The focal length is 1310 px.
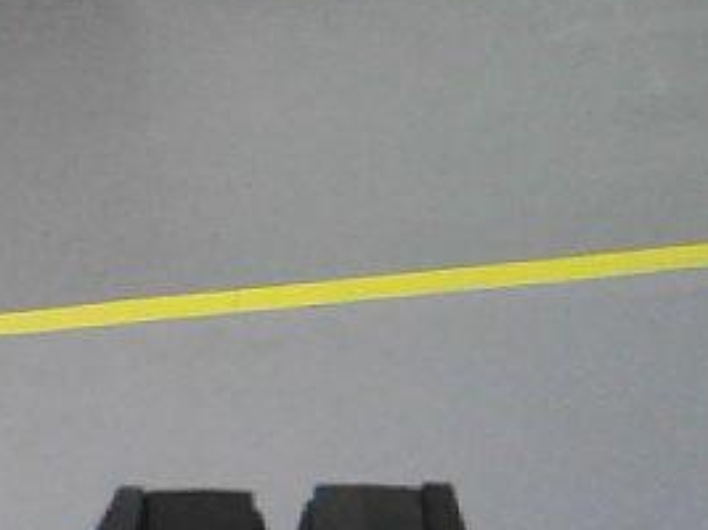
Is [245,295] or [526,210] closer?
[245,295]

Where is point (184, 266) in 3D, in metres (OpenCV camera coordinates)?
(-0.241, 0.002, 1.851)

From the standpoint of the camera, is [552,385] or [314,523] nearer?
[314,523]

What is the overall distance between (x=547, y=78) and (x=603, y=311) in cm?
69.5

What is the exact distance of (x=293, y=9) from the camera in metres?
2.625

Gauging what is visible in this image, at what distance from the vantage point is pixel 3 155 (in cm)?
221.5

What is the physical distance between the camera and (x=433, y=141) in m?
2.092

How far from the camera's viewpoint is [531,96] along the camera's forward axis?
218.7 centimetres

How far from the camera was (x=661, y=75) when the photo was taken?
2205 millimetres

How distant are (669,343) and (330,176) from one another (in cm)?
64.7

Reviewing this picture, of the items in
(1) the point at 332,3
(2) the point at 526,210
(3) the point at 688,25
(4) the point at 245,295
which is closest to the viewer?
(4) the point at 245,295

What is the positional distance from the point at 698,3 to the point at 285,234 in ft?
3.304

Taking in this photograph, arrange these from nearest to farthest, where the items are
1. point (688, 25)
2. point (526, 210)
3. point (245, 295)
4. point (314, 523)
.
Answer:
point (314, 523) → point (245, 295) → point (526, 210) → point (688, 25)

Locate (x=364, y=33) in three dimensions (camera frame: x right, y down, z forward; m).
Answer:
(0.019, -0.442, 2.493)

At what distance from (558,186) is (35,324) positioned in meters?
0.772

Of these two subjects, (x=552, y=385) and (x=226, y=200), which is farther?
(x=226, y=200)

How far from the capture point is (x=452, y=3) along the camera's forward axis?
100.94 inches

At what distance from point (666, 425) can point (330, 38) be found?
4.093 ft

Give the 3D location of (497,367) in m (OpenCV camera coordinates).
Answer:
(0.170, 0.122, 1.580)

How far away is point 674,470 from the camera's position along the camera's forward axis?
4.612 feet

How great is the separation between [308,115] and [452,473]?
0.944 meters

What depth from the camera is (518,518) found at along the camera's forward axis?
1.365 meters

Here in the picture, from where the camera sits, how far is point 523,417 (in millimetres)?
1498
